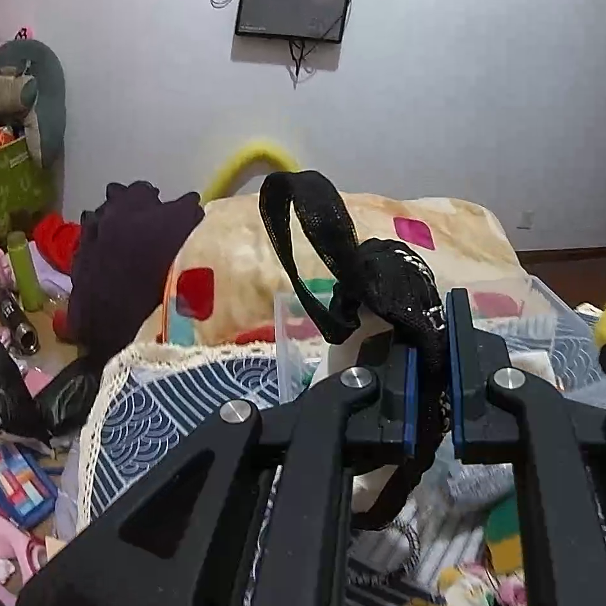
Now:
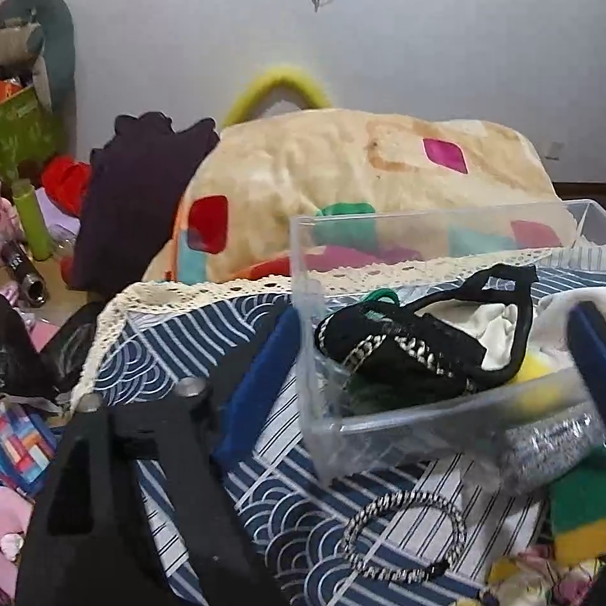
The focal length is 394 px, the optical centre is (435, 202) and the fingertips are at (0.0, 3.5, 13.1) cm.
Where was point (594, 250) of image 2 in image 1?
[539, 320]
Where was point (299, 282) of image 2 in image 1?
[281, 348]
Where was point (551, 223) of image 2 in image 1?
[511, 293]
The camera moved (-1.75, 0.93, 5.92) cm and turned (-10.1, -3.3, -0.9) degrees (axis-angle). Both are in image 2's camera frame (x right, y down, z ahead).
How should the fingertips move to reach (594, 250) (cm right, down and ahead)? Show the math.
In image 1: (539, 320)
Lens distortion: too large to triangulate
Estimated depth: about 33.3 cm
Right of the camera: about 14.3 cm
Down from the camera: about 4.3 cm
From the fingertips = (right, down, depth) - fingertips = (14.3, 4.3, 33.3) - (0.0, 3.5, 13.1) = (14.3, 0.8, 20.2) cm
If I closed now, would that point be between the fingertips? no
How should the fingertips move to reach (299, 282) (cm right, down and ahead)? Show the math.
In image 1: (281, 348)
Lens distortion: too large to triangulate
Estimated depth: about 21.1 cm
Right of the camera: about -7.7 cm
Down from the camera: about 4.5 cm
From the fingertips = (right, down, depth) - fingertips = (-7.7, 4.5, 21.1) - (0.0, 3.5, 13.1) = (-7.7, 1.0, 8.0) cm
If I closed now, would that point be between the fingertips? no
